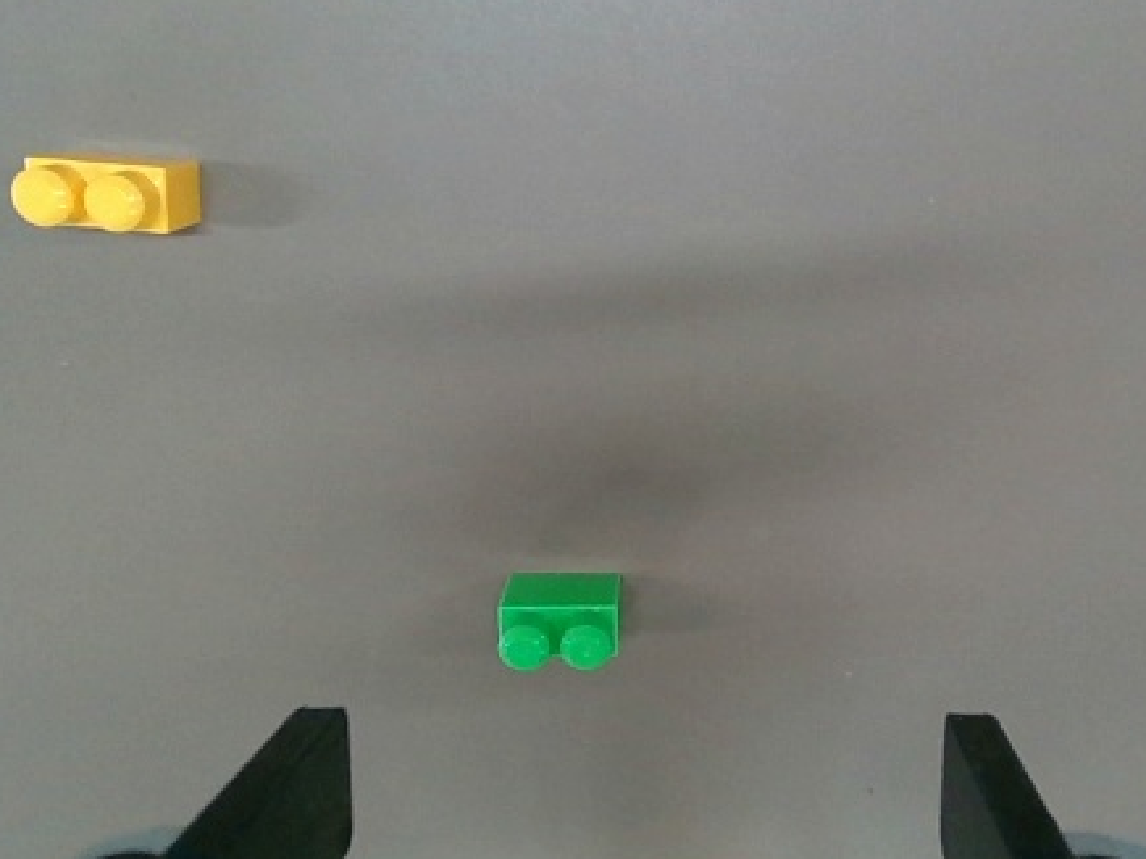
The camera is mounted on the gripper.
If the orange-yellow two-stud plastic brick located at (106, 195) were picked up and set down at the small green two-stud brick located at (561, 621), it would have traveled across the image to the right.
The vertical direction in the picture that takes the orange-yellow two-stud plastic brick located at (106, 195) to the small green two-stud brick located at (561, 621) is down.
